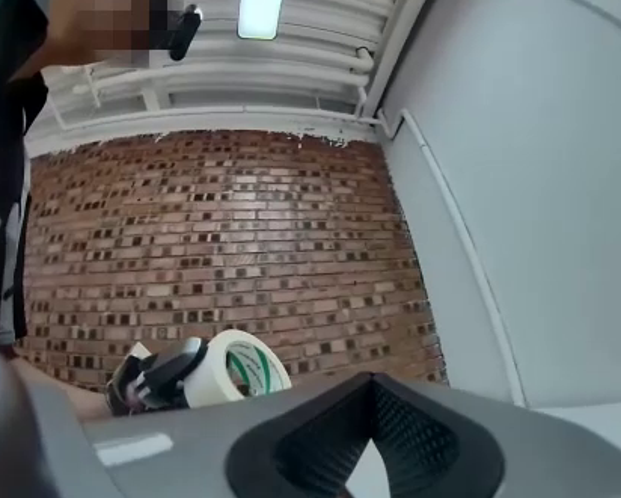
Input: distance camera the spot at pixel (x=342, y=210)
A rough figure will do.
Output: 126 centimetres.
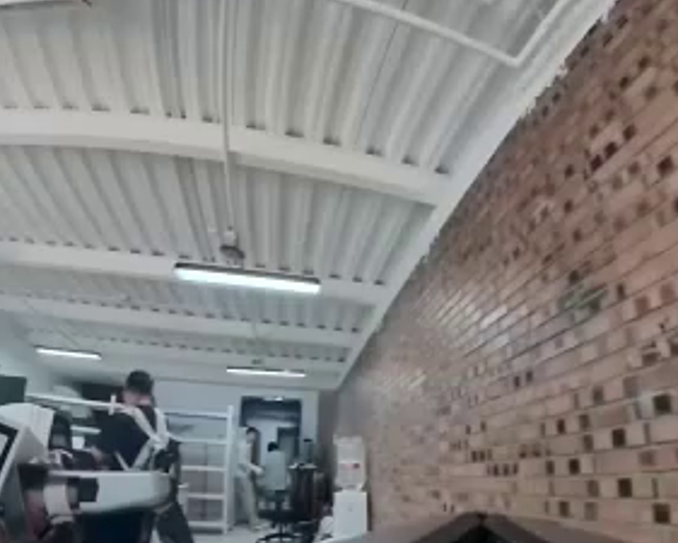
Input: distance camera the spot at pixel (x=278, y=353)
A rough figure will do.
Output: 470 centimetres.
